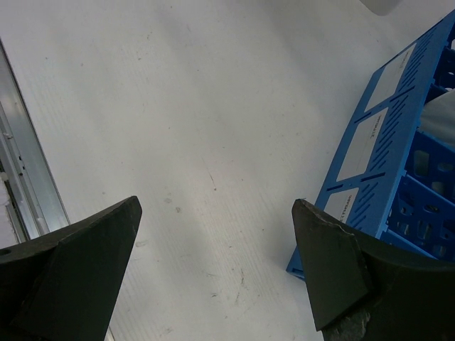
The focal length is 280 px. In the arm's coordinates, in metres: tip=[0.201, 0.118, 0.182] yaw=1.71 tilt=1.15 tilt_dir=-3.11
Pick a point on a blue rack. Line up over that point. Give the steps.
Blue rack: at (389, 184)
Going straight down, the gripper lands at: (187, 226)
Error right in the picture ~ 0.156 m
Error up in the picture ~ 0.031 m
Picture right, in the arm's axes = (cos(yaw), sin(yaw)) = (cos(1.71), sin(1.71)) = (-0.139, 0.990)
Picture up, in the arm's axes = (-sin(yaw), cos(yaw)) = (-0.990, -0.139)
Move = error right * picture right + error up * picture up = 0.156 * (-0.139, 0.990) + 0.031 * (-0.990, -0.139) = (-0.052, 0.150) m
New position = tip + move = (0.201, 0.118) + (-0.052, 0.150) = (0.149, 0.268) m
Length of the move = sqrt((-0.052)**2 + 0.150**2) = 0.159 m
Already lined up (within 0.02 m)? 0.159 >= 0.02, so no
